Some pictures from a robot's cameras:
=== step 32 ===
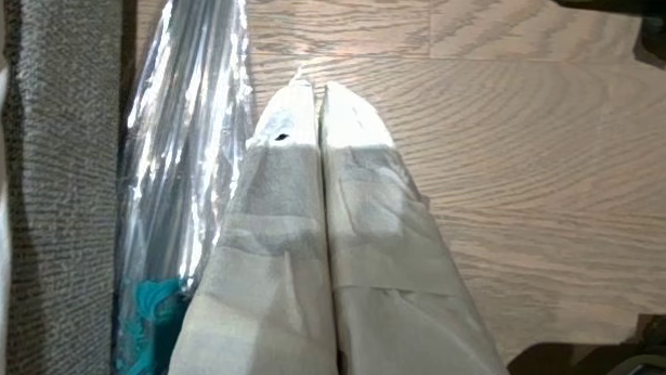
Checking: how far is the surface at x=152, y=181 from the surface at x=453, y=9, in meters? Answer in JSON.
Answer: {"result_m": 0.315}
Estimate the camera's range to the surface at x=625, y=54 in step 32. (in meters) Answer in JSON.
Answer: {"result_m": 0.661}
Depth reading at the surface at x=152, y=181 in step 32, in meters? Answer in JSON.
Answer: {"result_m": 0.557}
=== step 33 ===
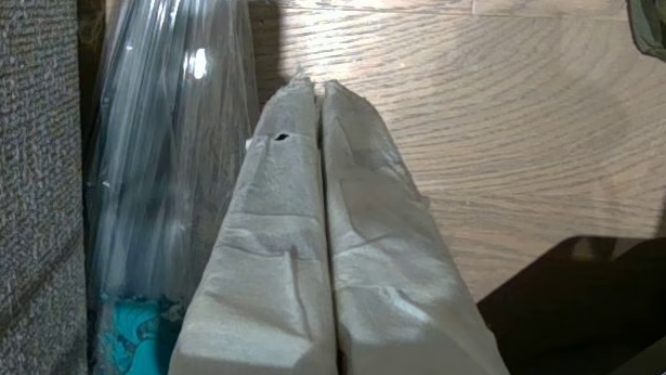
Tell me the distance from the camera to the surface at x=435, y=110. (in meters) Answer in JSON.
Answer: {"result_m": 0.535}
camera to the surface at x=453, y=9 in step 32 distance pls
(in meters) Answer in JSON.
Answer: {"result_m": 0.647}
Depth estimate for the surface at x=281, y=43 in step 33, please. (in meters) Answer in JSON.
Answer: {"result_m": 0.509}
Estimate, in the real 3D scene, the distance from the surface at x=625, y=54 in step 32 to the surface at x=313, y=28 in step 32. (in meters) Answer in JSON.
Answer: {"result_m": 0.284}
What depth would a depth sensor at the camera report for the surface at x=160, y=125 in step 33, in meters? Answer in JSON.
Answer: {"result_m": 0.466}
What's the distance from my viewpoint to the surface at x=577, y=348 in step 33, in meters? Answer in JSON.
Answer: {"result_m": 0.607}
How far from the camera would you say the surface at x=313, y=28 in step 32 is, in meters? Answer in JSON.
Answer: {"result_m": 0.634}
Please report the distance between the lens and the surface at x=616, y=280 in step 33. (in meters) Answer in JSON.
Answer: {"result_m": 0.588}
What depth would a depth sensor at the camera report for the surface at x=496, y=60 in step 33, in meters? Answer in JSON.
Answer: {"result_m": 0.529}
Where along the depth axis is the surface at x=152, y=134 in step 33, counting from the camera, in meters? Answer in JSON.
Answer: {"result_m": 0.466}
